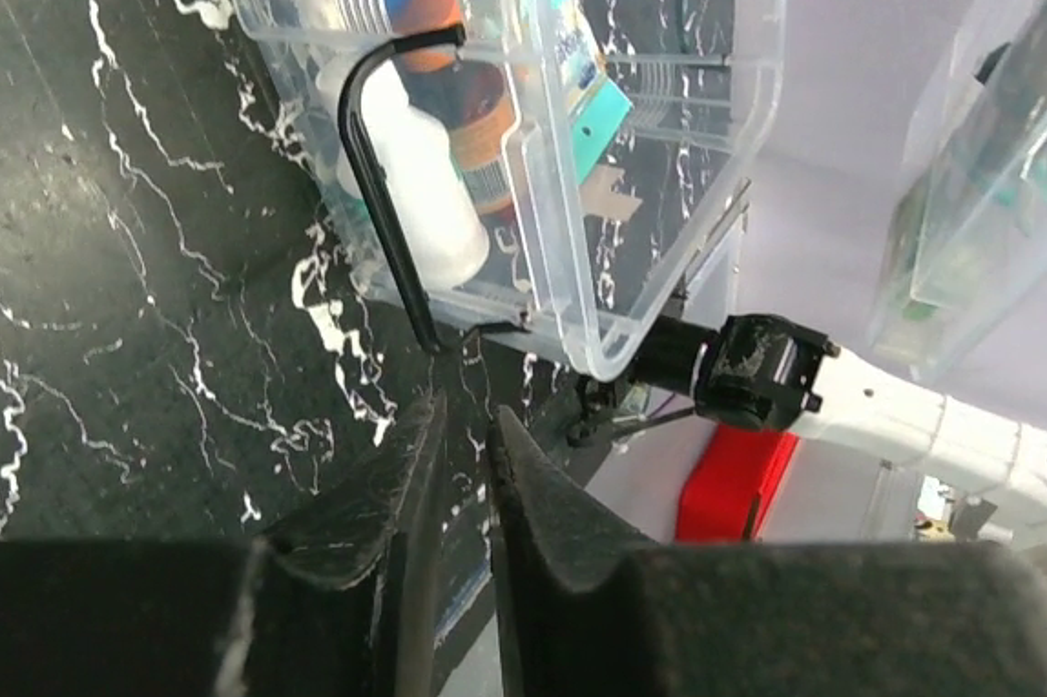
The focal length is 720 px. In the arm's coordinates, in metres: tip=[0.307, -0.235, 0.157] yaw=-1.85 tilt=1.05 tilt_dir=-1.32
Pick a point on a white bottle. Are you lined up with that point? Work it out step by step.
White bottle: pixel (445, 234)
Where the gripper would land if it went straight down: (95, 280)
Offset right in the picture ~ 0.116 m
Offset up in the picture ~ -0.006 m (measured parallel to the ground, though from here the point appears above the landing spot)
Picture right, in the arm's axes = (cos(yaw), sin(yaw)) = (cos(-1.85), sin(-1.85)) = (-0.276, -0.961)
Picture up, in the arm's axes = (-sin(yaw), cos(yaw)) = (0.961, -0.276)
Move = offset right * picture right + offset up * picture up = 0.116 * (-0.276, -0.961) + (-0.006) * (0.961, -0.276) = (-0.038, -0.110) m
Target = tip + move = (0.307, -0.235) + (-0.038, -0.110) = (0.269, -0.345) m
Distance to move = sqrt((-0.038)**2 + (-0.110)**2) = 0.116 m
Lined up (within 0.02 m)? 0.116 >= 0.02, so no
